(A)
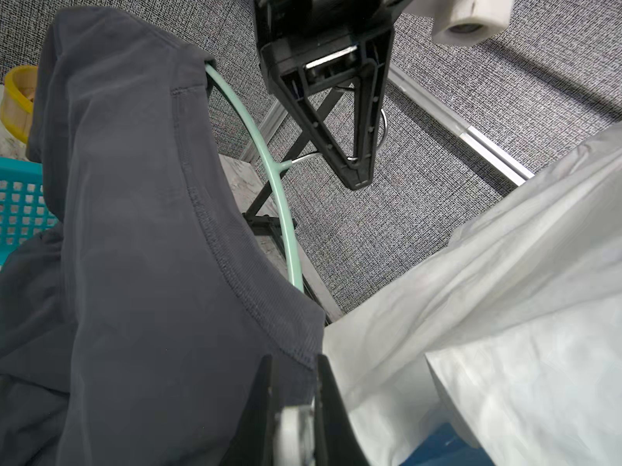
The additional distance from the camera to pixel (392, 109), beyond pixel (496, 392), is 0.54m.
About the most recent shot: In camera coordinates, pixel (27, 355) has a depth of 0.21m.
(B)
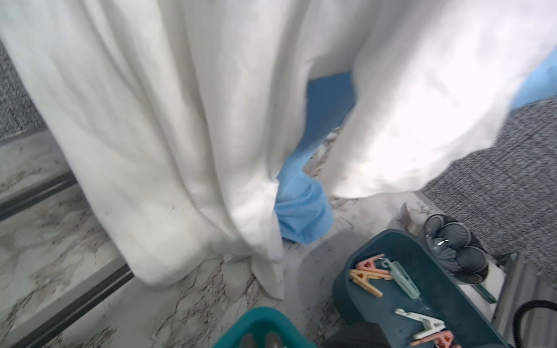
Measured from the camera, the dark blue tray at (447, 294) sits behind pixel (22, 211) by 0.10m.
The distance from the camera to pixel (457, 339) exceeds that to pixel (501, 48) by 0.31m.
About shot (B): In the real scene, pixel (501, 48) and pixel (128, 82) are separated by 0.25m, point to point.
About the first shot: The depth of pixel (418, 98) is 0.64m.
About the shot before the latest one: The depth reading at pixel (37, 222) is 0.29m.
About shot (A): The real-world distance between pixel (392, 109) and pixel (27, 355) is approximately 0.78m.
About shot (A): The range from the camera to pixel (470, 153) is 0.59m.
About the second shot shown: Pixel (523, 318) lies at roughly 0.51m from the camera.
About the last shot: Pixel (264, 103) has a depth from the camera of 0.21m.
